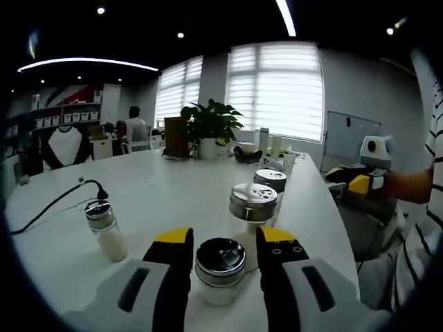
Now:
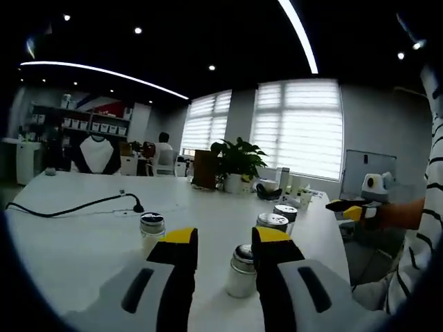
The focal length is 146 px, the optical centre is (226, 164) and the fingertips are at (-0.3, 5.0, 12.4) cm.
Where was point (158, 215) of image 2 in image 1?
[105, 203]
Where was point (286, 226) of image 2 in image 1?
[276, 201]
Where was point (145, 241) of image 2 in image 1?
[99, 239]
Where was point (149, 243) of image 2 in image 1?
[104, 239]
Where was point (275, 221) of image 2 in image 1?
[259, 196]
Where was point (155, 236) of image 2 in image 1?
[106, 230]
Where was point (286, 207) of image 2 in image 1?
[271, 173]
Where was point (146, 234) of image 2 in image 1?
[96, 231]
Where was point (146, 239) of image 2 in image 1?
[100, 236]
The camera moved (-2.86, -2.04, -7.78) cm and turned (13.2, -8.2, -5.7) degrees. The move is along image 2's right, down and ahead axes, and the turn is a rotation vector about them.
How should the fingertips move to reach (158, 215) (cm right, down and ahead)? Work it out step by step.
Match in image 1: (105, 203)
Lens distortion: too large to triangulate
Estimated depth: about 23.0 cm
Right of the camera: about -12.2 cm
Down from the camera: about 9.3 cm
Offset = (right, down, depth) - fingertips = (-12.2, 9.3, 23.0) - (-0.3, 5.0, 12.4) = (-11.9, 4.3, 10.6) cm
Between the fingers? no
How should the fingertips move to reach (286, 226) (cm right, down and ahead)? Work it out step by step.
Match in image 1: (276, 201)
Lens distortion: too large to triangulate
Estimated depth: about 20.2 cm
Right of the camera: about 9.6 cm
Down from the camera: about 9.9 cm
Offset = (right, down, depth) - fingertips = (9.6, 9.9, 20.2) - (-0.3, 5.0, 12.4) = (9.9, 4.9, 7.8) cm
Between the fingers? no
